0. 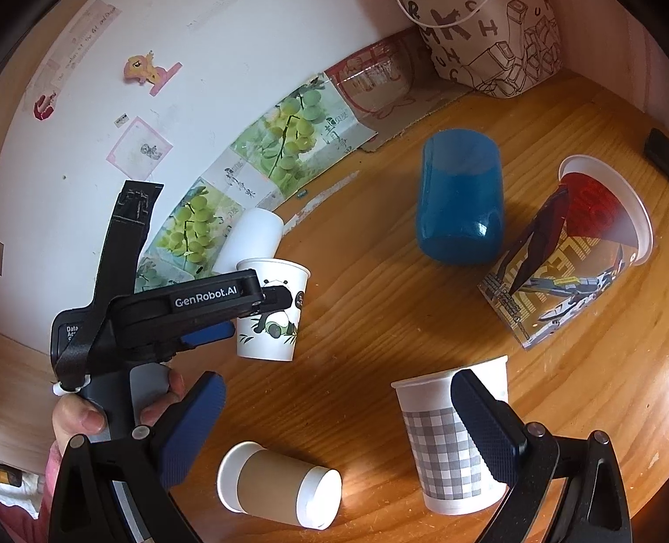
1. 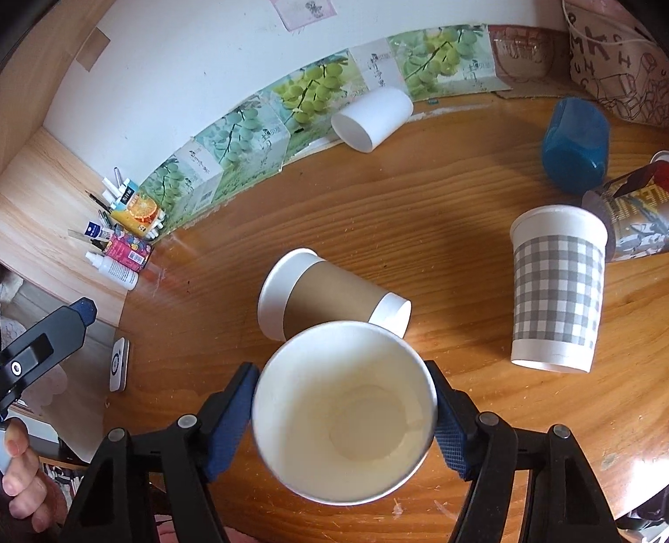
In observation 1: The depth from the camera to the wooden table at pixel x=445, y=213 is 219 millimetres.
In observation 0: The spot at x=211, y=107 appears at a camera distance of 263 millimetres.
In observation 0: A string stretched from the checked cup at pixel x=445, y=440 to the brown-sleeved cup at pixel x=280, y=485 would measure 120 millimetres.
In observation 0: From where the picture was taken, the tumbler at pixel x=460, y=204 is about 165 millimetres away.
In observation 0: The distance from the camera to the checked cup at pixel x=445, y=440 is 104 millimetres.
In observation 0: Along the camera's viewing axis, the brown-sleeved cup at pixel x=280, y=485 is 142 millimetres out.
